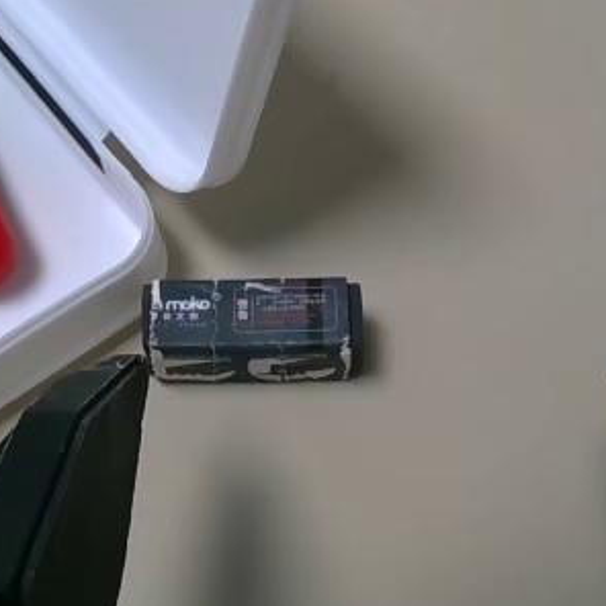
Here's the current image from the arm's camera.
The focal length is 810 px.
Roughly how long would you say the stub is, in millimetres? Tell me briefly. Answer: It comes to about 41 mm.
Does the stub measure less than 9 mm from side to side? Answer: No
